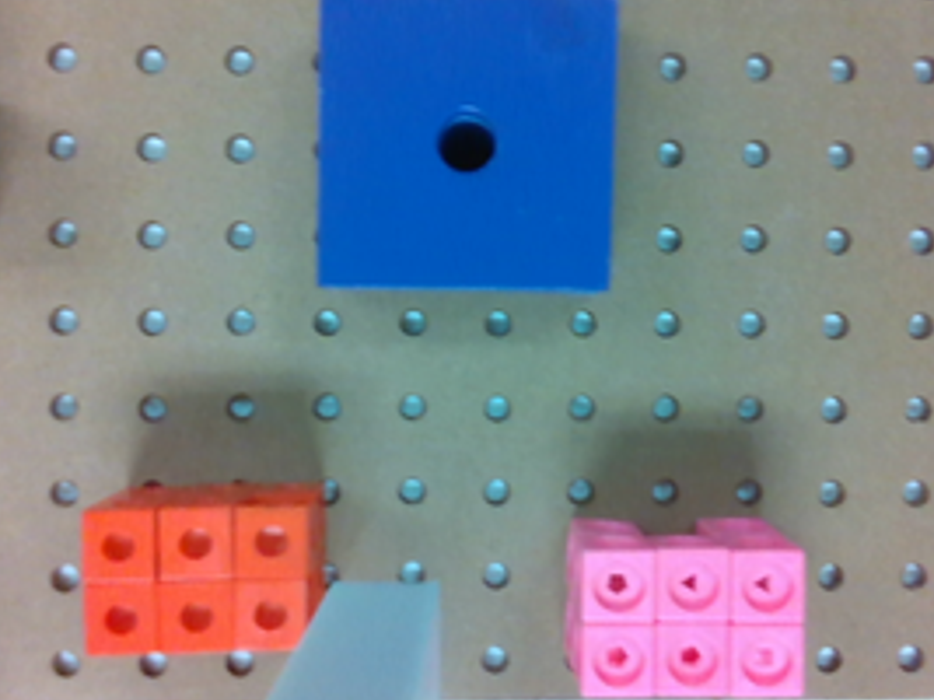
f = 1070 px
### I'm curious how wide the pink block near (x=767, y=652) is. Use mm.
19

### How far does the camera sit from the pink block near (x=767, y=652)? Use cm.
29.0

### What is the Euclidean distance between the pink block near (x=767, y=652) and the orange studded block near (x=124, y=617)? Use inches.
6.7

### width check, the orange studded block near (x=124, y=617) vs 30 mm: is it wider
No

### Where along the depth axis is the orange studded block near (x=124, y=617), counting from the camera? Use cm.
28.5

